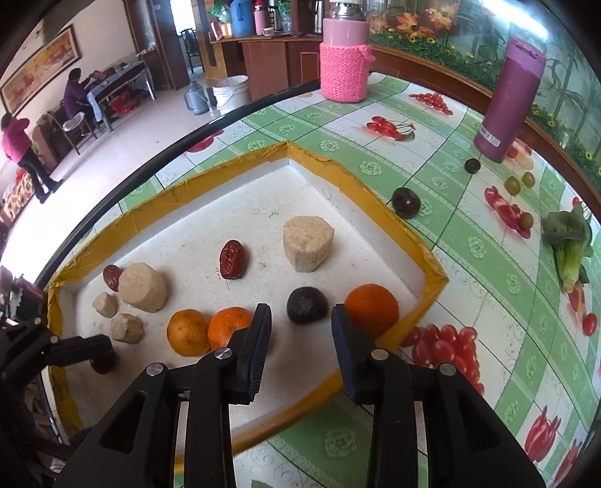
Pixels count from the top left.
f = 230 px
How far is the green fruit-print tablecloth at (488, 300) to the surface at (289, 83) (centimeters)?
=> Straight line: 145.7 cm.
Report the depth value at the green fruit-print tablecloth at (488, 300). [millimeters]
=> That's 148 mm.
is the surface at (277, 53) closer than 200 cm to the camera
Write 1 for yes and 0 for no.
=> 1
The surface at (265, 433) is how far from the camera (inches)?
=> Around 3.1 in.
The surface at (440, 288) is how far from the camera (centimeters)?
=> About 11.6 cm from the camera.
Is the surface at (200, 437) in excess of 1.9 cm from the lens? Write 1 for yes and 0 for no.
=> 1
